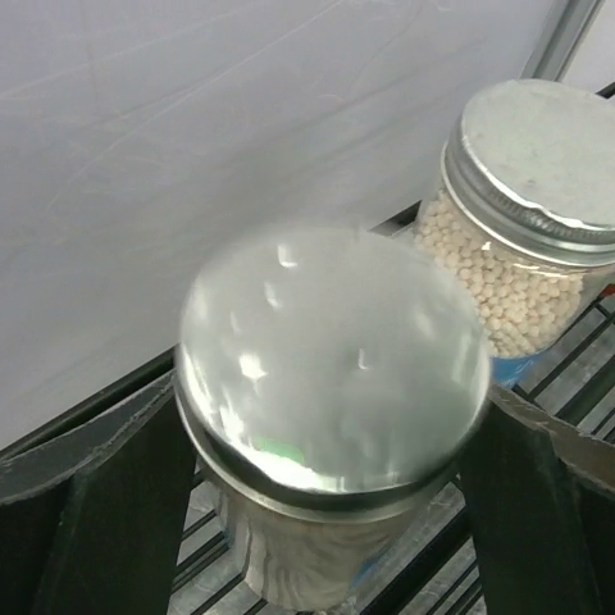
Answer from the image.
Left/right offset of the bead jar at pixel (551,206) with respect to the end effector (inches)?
I'd say 2.1 in right.
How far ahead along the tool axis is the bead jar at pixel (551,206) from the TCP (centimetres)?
Close to 1.9 cm.
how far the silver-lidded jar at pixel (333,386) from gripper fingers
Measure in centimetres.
The fingertips are 5.0 cm from the silver-lidded jar at pixel (333,386).
